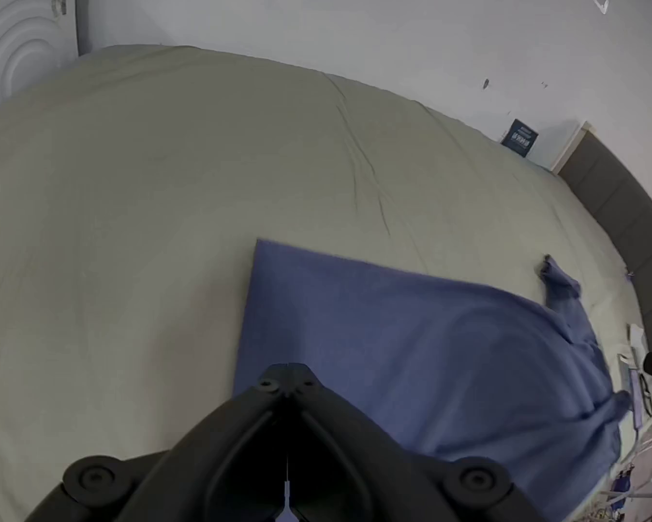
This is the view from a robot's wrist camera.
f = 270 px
* **point 190,220 or point 121,402 nearer camera:** point 121,402
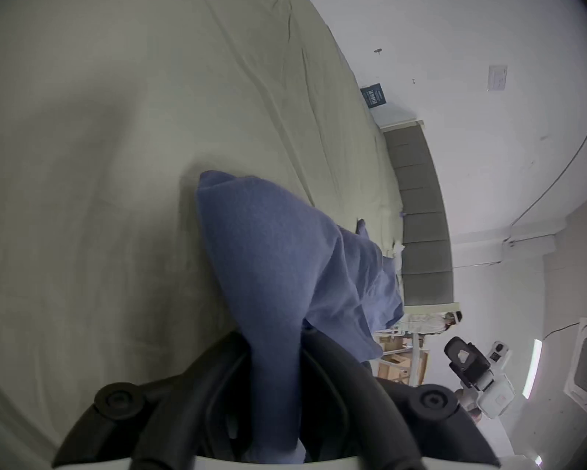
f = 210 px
* **point 101,132 or point 406,222 nearer camera:** point 101,132
